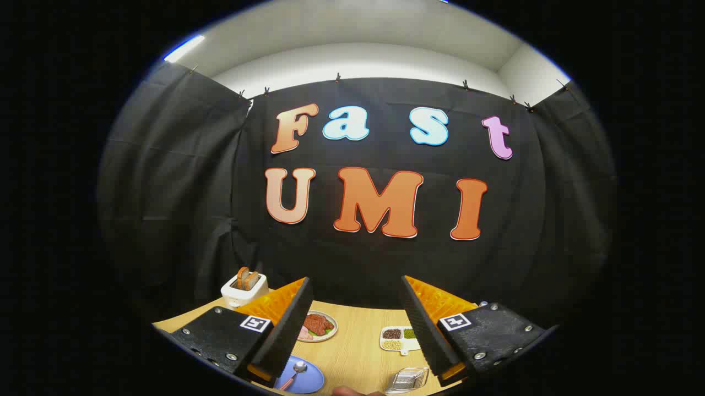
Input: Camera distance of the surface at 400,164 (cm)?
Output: The distance from the camera to the surface at 400,164 is 75.1 centimetres.
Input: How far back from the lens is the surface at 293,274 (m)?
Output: The camera is separated from the surface at 293,274 by 0.843 metres.
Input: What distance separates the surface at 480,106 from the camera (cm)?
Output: The z-distance from the camera to the surface at 480,106 is 66.9 centimetres.
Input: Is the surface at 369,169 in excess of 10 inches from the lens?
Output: yes
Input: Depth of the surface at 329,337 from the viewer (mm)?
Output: In this image, the depth of the surface at 329,337 is roughly 429 millimetres.
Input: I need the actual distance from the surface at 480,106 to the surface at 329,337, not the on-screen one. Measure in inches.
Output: Straight-line distance, the surface at 480,106 to the surface at 329,337: 53.9 inches.
